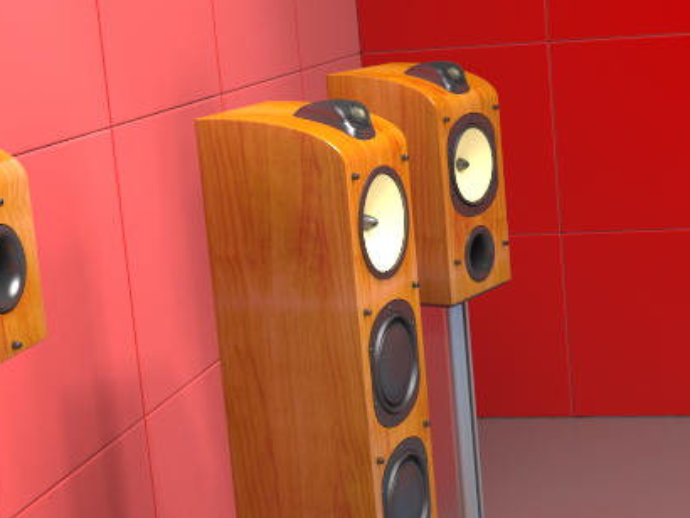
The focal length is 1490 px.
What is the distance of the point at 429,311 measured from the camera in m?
2.70

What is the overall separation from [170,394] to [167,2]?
27.8 inches

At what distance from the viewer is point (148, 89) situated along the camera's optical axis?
2.65m

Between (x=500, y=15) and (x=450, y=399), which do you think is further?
(x=500, y=15)

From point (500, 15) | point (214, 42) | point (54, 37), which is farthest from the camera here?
point (500, 15)

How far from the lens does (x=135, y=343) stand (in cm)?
258

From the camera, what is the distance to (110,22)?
98.8 inches

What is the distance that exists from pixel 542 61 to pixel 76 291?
176 centimetres

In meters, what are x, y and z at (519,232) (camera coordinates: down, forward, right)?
(-0.07, 3.89, 0.46)

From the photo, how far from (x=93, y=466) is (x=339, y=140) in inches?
28.6

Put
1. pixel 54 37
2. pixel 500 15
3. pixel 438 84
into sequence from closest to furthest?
pixel 54 37, pixel 438 84, pixel 500 15

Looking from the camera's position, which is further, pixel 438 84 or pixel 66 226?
pixel 438 84

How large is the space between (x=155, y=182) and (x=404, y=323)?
0.67m

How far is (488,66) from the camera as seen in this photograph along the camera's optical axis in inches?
150

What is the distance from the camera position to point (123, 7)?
8.40 feet

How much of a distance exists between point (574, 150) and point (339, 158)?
1884 mm

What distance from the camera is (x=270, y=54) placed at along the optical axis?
325cm

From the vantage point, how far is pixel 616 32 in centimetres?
371

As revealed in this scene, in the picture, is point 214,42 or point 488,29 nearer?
point 214,42

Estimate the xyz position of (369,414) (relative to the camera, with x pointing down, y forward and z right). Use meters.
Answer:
(0.22, 2.09, 0.04)

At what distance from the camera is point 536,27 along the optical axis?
3.76 metres

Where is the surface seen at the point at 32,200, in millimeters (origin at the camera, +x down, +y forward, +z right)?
(-87, 2255, -458)

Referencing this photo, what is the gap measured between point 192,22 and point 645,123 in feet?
4.53
